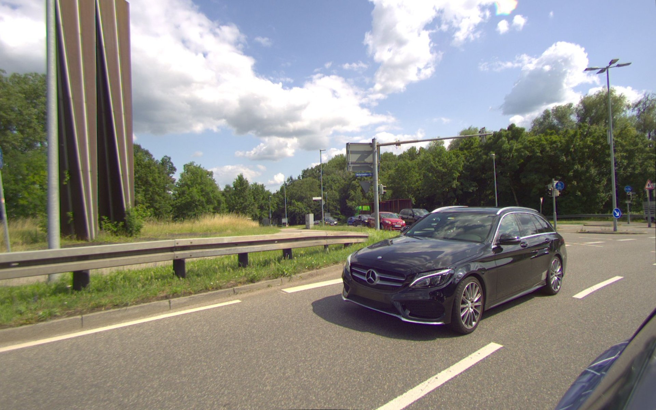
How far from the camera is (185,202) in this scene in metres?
66.3

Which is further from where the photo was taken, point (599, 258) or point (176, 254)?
point (599, 258)

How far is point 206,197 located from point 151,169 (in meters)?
12.7

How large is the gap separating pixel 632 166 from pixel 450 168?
20.7m

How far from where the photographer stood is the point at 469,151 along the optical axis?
195ft

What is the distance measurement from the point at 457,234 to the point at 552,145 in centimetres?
4595

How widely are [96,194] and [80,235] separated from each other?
1811 millimetres

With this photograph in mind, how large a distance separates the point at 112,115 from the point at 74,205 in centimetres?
452

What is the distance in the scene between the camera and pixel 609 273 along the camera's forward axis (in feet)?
24.2

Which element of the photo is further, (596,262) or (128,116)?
(128,116)

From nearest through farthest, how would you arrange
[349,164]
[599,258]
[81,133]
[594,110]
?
[599,258] < [81,133] < [349,164] < [594,110]

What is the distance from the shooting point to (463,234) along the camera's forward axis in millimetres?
6183

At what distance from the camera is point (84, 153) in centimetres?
1472

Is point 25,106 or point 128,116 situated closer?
point 128,116

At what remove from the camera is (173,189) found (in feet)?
220

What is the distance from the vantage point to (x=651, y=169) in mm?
38511

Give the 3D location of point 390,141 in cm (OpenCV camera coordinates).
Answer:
(403, -341, 2038)

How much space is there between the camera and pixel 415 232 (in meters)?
5.76

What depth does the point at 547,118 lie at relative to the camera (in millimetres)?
59402

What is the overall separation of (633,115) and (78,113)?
235 feet

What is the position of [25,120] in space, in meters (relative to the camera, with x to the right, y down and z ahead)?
(-47.72, -12.34, 54.20)

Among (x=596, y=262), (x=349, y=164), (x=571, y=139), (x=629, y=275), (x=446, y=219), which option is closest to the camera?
(x=446, y=219)

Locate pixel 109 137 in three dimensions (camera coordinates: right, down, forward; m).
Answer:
(-10.40, -2.96, 16.50)
